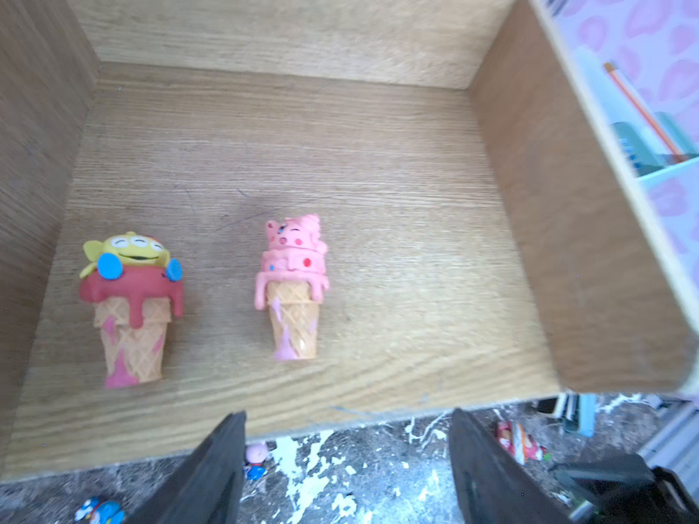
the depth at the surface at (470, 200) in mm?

232

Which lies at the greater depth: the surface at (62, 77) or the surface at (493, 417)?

surface at (493, 417)

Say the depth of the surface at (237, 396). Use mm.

157

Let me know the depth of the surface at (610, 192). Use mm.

158

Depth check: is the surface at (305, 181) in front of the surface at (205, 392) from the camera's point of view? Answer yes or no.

No.

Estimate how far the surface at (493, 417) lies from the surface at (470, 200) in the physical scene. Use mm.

423

